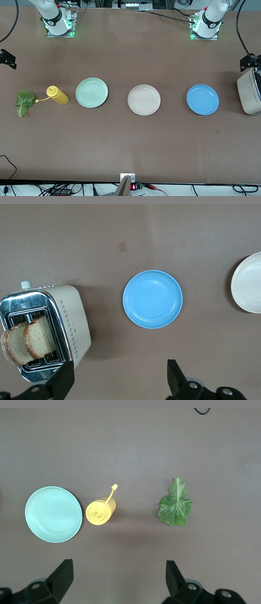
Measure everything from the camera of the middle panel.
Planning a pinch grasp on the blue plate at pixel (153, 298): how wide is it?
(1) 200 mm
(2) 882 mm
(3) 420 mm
(1) 200 mm

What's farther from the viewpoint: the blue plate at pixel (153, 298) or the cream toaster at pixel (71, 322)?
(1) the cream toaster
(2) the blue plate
(2) the blue plate

